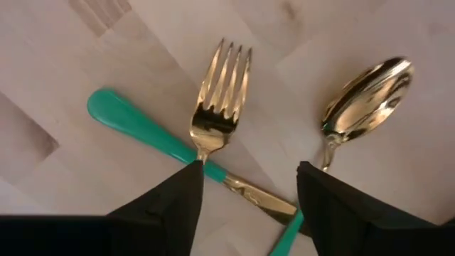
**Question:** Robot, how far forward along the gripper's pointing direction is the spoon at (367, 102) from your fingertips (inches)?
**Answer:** Roughly 1.2 in ahead of the tips.

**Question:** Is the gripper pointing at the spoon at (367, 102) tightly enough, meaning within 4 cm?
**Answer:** no

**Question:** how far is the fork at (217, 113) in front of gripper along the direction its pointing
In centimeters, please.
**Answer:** Roughly 2.1 cm ahead of the tips.

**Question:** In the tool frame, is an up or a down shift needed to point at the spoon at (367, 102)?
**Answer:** The gripper should go up.

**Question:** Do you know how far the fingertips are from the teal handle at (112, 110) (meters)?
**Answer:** The gap is 0.087 m.

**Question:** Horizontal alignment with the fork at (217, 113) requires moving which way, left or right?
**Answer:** Left, no doubt.

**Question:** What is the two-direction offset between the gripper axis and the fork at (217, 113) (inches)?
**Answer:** Move 0.7 in to the left and 0.8 in up.

